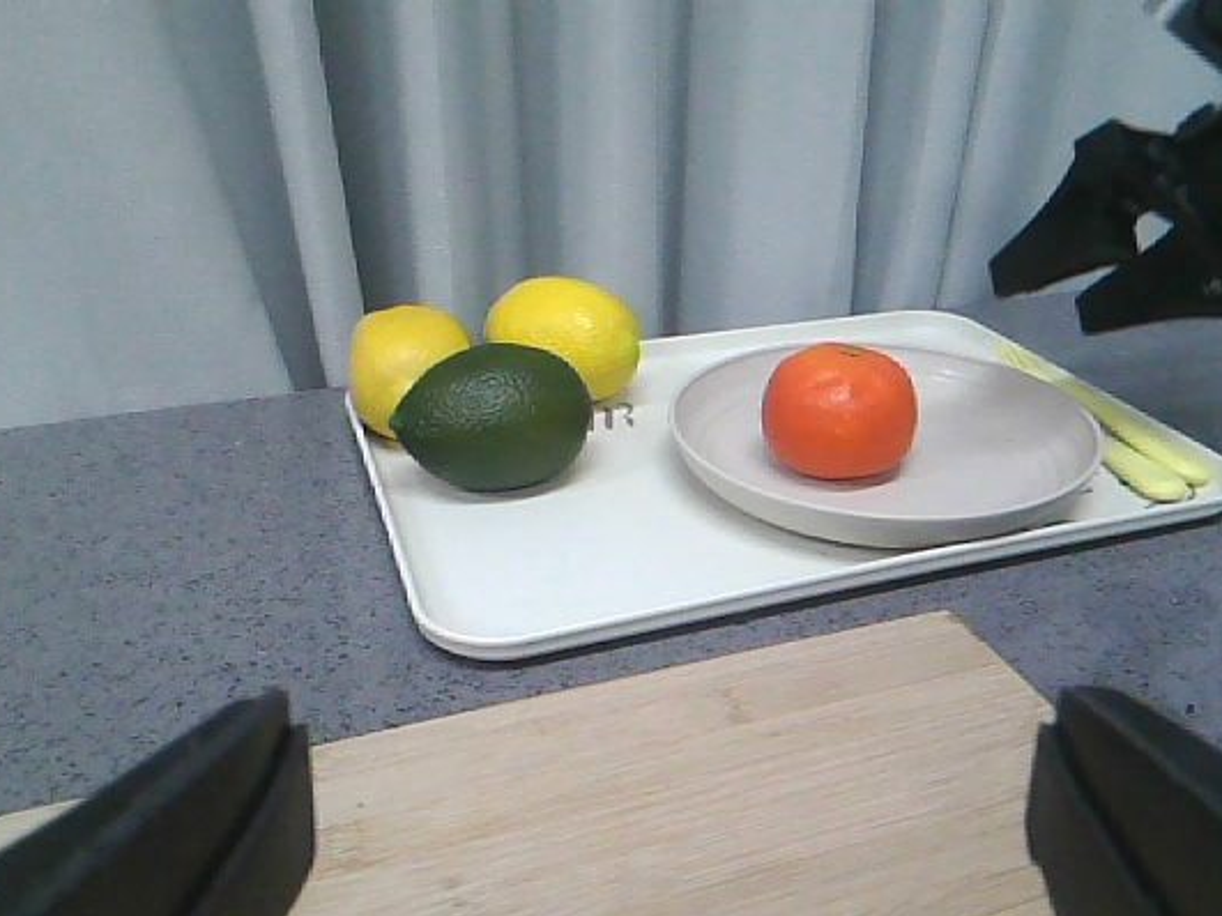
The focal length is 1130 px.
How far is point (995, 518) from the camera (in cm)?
45.3
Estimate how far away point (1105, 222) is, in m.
0.471
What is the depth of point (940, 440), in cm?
56.8
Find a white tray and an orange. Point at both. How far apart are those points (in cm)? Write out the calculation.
White tray: at (615, 551), depth ≈ 46.5 cm
Orange: at (841, 408), depth ≈ 48.3 cm
Gap in the image plane ≈ 11.3 cm
Depth gap = 48.3 − 46.5 = 1.8 cm
Straight-line distance = √(gap in the image plane² + depth gap²) = √(11.3² + 1.8²) = 11.4 cm
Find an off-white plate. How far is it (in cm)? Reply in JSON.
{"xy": [1004, 454], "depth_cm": 55.3}
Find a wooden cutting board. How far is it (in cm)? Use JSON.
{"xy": [739, 875], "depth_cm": 29.8}
